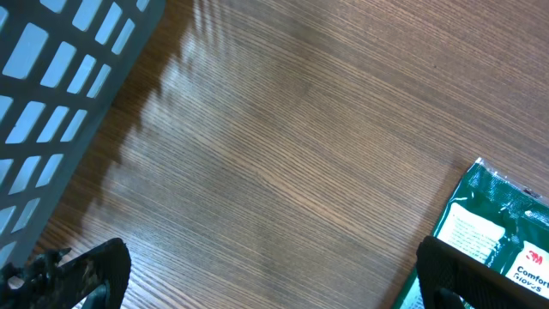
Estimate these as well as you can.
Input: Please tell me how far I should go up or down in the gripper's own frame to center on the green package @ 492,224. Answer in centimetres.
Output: Go 9.5 centimetres down.
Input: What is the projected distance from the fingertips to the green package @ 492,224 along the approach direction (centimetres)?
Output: Roughly 12.8 centimetres.
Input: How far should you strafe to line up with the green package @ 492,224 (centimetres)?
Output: Probably 19.9 centimetres to the right.
